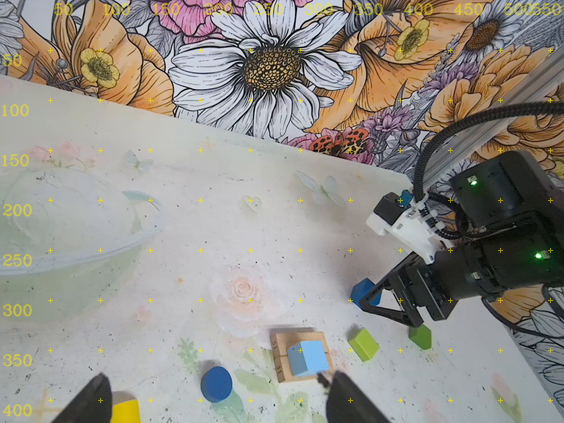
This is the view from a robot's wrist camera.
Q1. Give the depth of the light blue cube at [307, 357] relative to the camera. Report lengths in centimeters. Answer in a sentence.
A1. It's roughly 33.8cm from the lens.

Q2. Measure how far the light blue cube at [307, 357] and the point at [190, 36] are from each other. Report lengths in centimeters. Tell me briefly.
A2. Just about 45.4cm.

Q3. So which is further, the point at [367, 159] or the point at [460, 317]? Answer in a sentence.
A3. I'd go with the point at [367, 159].

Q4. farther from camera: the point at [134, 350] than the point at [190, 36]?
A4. No.

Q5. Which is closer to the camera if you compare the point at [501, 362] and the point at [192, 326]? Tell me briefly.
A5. The point at [192, 326], I think.

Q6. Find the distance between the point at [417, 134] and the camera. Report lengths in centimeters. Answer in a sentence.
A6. That's 80.9cm.

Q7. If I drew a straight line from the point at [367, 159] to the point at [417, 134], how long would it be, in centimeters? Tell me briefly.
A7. approx 12.1cm

